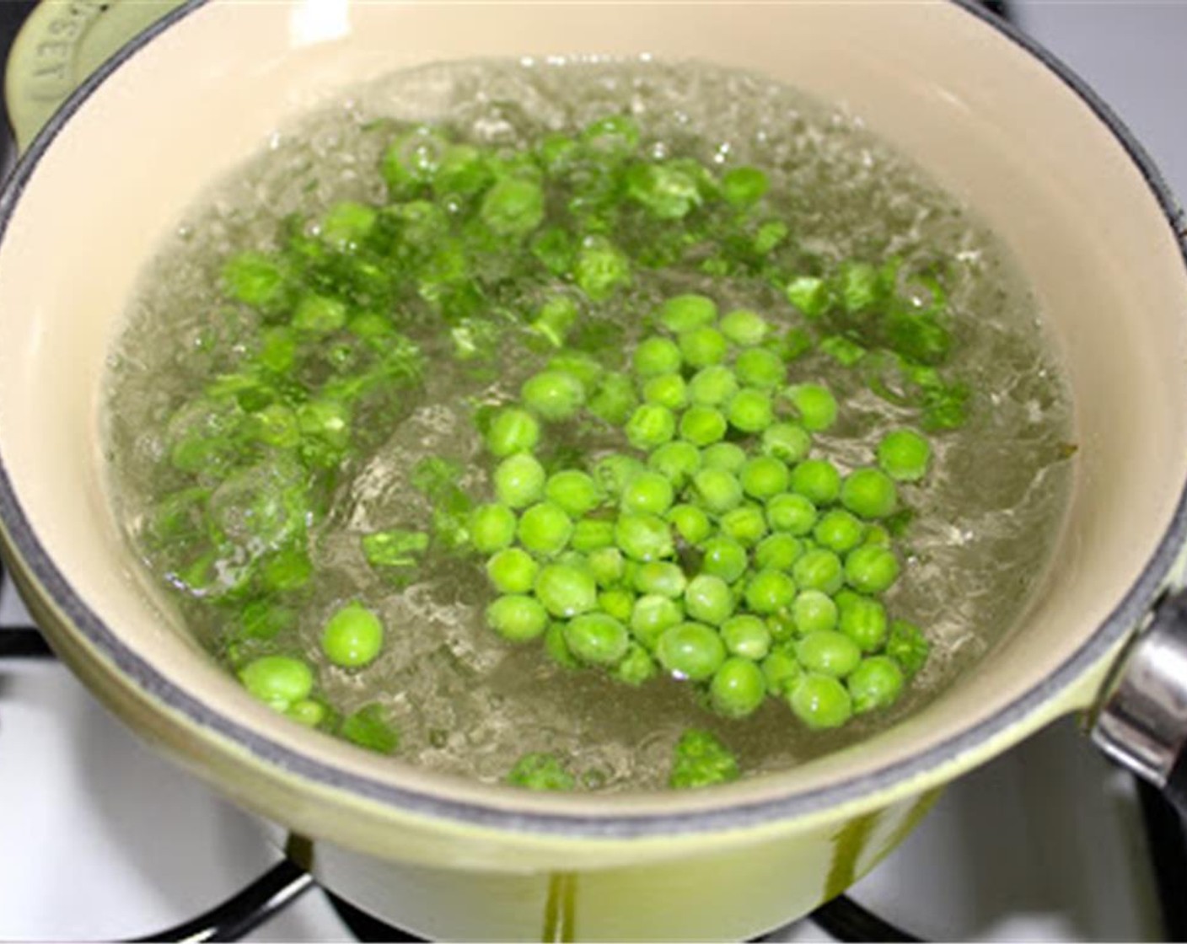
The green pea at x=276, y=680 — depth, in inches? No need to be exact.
16

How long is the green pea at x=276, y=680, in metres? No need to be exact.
0.01

